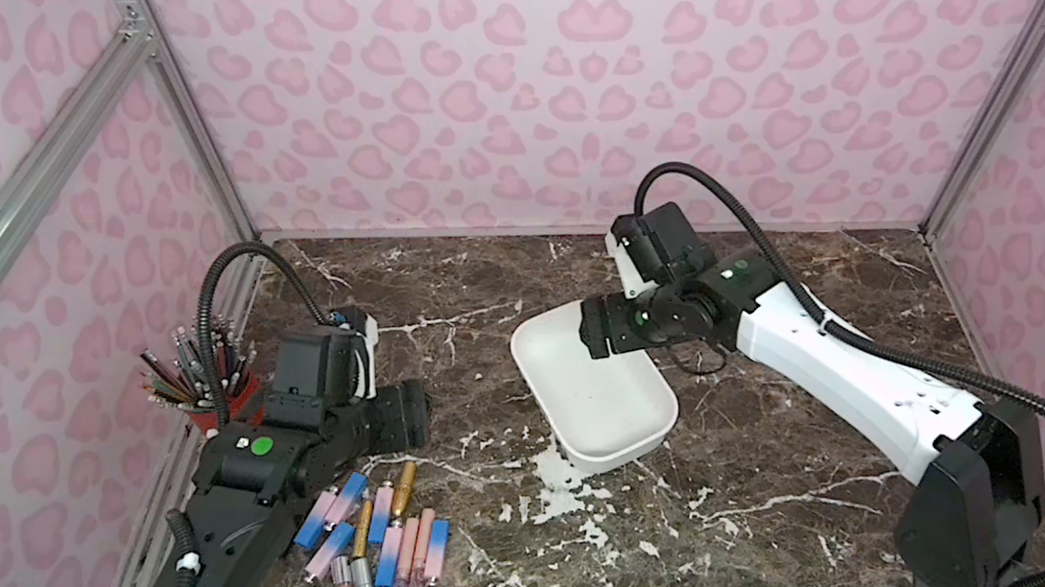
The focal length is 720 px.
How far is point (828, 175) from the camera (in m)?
1.196
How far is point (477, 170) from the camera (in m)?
1.184
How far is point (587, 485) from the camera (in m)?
0.942
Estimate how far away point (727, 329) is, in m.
0.613
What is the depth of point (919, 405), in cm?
51.0
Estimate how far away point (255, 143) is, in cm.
113.9
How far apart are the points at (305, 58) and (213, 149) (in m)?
0.228
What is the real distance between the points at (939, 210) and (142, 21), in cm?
124.9
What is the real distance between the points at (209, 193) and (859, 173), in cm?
106.7
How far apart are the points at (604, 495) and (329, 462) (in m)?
0.460
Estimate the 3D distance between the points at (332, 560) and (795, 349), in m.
0.614
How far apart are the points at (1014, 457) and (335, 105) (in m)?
0.962
